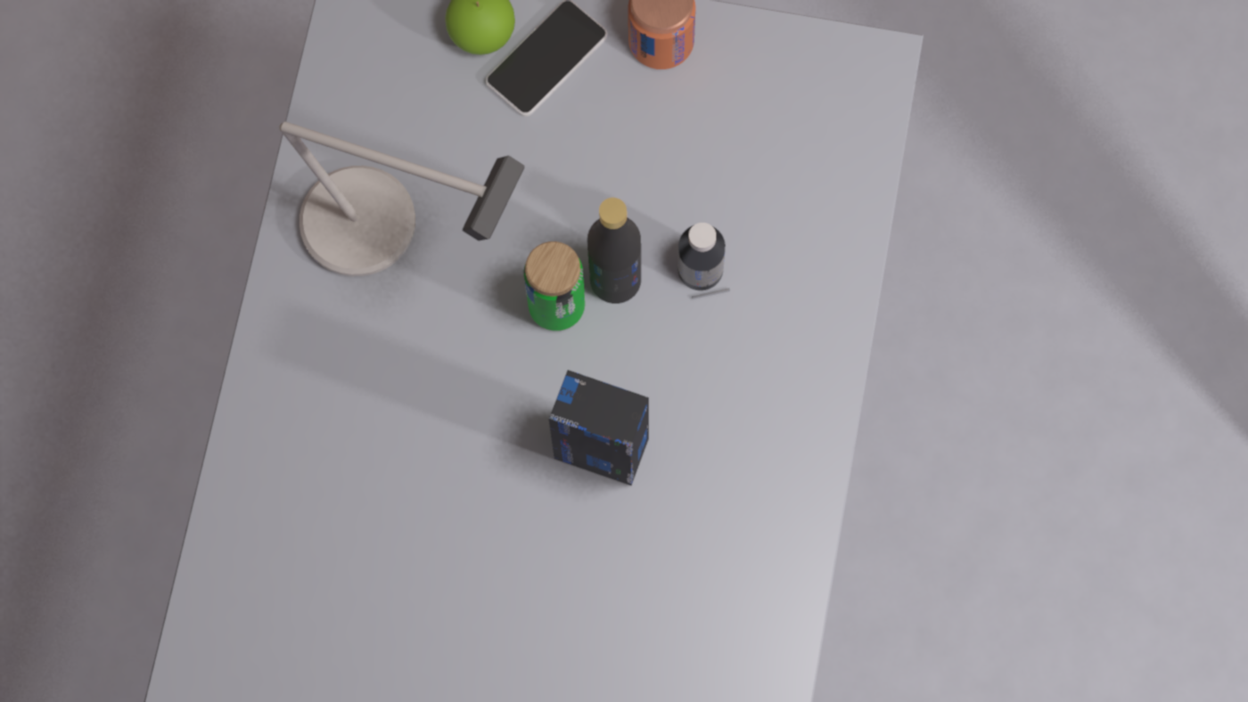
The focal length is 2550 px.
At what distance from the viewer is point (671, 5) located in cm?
293.6

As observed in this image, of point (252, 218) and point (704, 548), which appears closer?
point (704, 548)

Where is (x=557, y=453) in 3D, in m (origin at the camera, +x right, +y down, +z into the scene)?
(-0.075, 0.115, 2.864)

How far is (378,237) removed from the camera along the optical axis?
9.708 feet

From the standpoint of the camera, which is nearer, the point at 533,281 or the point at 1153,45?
the point at 533,281

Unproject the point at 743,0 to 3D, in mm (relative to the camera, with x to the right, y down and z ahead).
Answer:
(185, -542, 3943)

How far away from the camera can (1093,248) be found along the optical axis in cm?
381.9

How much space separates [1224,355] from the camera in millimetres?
3768

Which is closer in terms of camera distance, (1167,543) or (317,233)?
(317,233)

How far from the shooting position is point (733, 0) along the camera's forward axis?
394.3 centimetres

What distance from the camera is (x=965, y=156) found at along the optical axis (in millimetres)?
3864

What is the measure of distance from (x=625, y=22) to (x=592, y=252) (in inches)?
14.57

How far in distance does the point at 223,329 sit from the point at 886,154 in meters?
1.219

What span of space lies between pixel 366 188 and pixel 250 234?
90.0 centimetres

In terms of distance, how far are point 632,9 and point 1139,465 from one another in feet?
3.988

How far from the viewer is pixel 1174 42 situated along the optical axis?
12.847 feet

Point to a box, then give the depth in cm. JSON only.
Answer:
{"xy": [599, 427], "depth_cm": 273.0}

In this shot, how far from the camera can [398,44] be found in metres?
3.049
